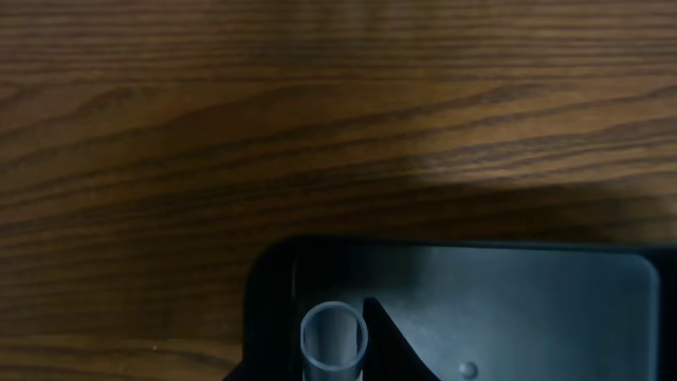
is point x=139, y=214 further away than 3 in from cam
Yes.

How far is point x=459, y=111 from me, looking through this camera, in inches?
6.3 in.

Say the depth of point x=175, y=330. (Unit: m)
0.163 m.

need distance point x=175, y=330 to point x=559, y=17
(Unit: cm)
23.4 cm.

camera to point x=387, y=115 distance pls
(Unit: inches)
6.3 in.

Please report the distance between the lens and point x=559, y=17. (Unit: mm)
159 mm.

